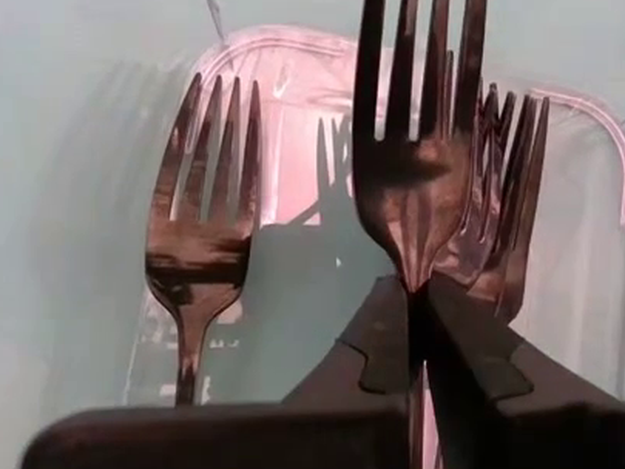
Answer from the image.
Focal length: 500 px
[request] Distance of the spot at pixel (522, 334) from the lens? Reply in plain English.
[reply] The camera's distance to the spot at pixel (522, 334) comes out to 0.153 meters.
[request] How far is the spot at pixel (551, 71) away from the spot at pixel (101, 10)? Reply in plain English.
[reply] distance from the spot at pixel (551, 71) to the spot at pixel (101, 10) is roughly 0.140 meters
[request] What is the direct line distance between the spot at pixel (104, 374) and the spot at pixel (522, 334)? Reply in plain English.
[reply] The actual distance between the spot at pixel (104, 374) and the spot at pixel (522, 334) is close to 0.123 meters.
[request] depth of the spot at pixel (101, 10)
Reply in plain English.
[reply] The estimated depth of the spot at pixel (101, 10) from the camera is 0.148 meters.
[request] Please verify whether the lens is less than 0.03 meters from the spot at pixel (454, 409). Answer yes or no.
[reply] no
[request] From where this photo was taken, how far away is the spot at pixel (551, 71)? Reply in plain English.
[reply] The spot at pixel (551, 71) lies at roughly 0.159 meters from the camera.
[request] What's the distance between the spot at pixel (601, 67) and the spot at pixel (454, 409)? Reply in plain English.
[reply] The real-world distance between the spot at pixel (601, 67) and the spot at pixel (454, 409) is approximately 0.144 meters.
